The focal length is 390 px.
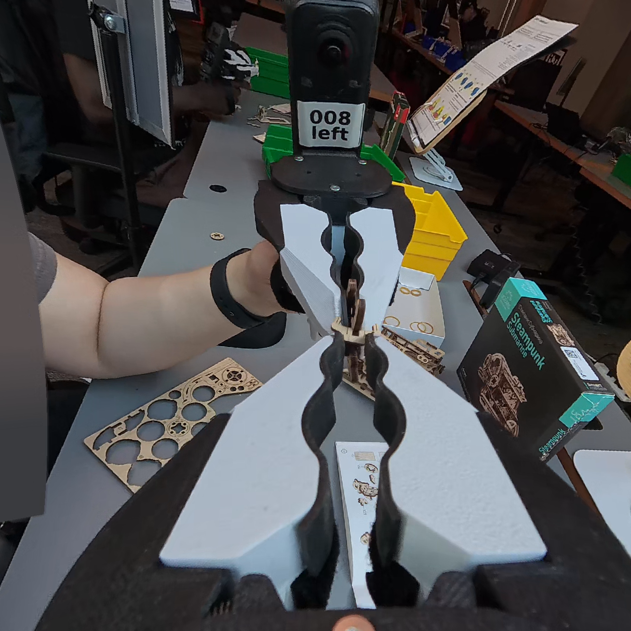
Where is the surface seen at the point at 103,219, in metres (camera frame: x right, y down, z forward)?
(-0.648, -0.280, 1.372)

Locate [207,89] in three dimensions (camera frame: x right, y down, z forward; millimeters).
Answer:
(-267, -575, 1162)

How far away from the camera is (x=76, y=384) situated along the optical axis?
57.1 centimetres

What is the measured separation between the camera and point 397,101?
1.268 metres

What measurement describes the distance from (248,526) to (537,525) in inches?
2.01

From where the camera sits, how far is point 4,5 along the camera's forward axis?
1.206 meters

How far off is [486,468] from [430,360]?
0.418m

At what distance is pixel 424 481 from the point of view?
0.071 metres

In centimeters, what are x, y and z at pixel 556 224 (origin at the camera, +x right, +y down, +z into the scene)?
(223.2, -80.7, 347.6)

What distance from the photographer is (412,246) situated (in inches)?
28.10

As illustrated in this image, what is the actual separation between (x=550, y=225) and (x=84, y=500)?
3959 millimetres

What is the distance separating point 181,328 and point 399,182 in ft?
2.314

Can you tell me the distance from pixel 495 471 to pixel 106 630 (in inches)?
2.75

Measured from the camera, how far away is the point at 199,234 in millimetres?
746

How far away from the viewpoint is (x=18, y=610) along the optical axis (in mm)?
284

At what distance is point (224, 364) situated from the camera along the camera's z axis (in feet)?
1.646

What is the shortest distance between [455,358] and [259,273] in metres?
0.402

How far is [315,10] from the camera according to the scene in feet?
0.668
